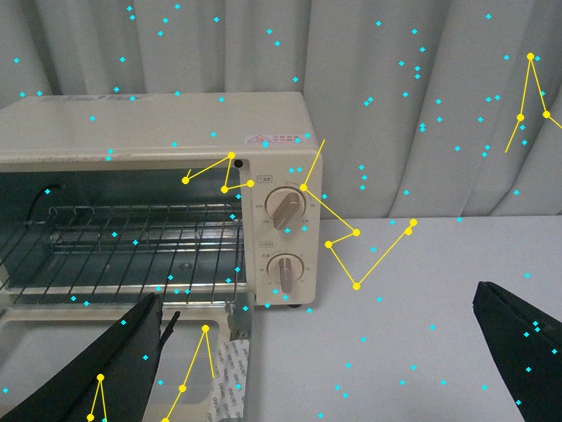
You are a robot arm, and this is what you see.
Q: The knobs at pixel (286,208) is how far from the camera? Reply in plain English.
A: About 336 millimetres.
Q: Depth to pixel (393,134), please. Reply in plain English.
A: Depth: 534 millimetres.
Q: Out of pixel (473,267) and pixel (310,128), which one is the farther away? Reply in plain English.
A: Pixel (473,267), I'd say.
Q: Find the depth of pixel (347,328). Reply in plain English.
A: I'd say 431 millimetres.
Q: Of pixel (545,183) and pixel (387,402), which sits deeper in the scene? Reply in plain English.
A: pixel (545,183)
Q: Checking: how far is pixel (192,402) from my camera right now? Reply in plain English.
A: Its depth is about 352 millimetres.
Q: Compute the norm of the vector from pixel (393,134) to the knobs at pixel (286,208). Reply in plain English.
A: Roughly 268 millimetres in a straight line.
